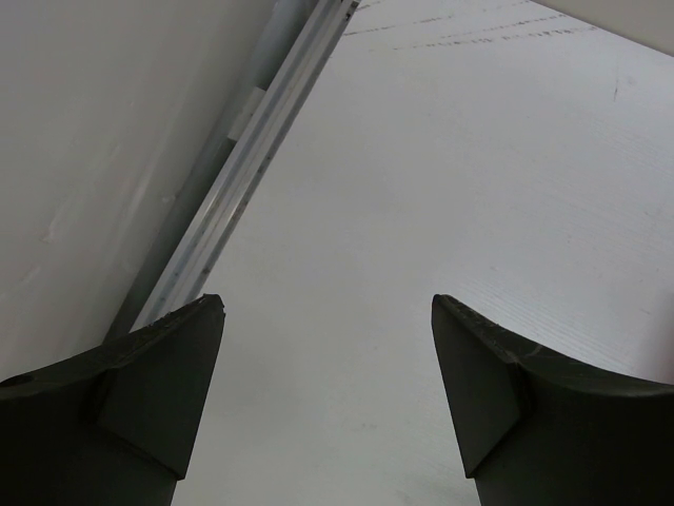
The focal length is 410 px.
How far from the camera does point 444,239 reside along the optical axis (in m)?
0.410

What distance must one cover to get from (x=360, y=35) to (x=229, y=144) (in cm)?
19.1

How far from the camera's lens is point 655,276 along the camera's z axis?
1.310 feet

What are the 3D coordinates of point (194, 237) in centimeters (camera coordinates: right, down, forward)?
(-15.4, -2.2, 43.6)

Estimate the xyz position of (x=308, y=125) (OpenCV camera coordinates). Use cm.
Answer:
(-3.4, -14.0, 43.5)

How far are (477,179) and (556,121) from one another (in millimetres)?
108

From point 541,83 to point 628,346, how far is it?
0.281 metres

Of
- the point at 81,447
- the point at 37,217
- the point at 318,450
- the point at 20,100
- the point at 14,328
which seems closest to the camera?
the point at 81,447

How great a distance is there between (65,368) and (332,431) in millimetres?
331

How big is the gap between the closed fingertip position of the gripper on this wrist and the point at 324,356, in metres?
0.254

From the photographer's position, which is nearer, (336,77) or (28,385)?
(28,385)

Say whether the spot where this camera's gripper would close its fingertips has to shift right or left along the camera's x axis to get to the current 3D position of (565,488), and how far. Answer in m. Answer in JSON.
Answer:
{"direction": "right", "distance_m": 0.042}

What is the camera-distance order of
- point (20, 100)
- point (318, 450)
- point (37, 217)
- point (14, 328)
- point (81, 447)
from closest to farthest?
point (81, 447) < point (20, 100) < point (37, 217) < point (14, 328) < point (318, 450)

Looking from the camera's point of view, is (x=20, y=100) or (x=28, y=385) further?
(x=20, y=100)

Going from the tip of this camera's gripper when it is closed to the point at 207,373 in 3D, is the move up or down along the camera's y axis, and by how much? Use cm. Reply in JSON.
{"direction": "down", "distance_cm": 2.1}

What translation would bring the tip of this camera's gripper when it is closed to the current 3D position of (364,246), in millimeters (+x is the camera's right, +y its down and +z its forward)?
(30, -29, 261)

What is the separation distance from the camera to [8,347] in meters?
0.323

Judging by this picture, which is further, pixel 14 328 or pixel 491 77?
pixel 491 77

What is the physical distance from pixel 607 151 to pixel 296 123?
1.065 ft

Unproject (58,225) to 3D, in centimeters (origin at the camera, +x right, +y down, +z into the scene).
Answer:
(-21.7, -2.6, 31.4)

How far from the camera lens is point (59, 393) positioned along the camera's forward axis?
6.5 centimetres

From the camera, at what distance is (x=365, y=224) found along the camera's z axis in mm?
414

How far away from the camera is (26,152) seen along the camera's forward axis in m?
0.261

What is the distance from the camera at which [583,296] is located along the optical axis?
397 mm

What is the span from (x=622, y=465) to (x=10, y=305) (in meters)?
0.380

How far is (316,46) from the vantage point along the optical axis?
1.489 feet

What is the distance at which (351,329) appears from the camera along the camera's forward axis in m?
0.396
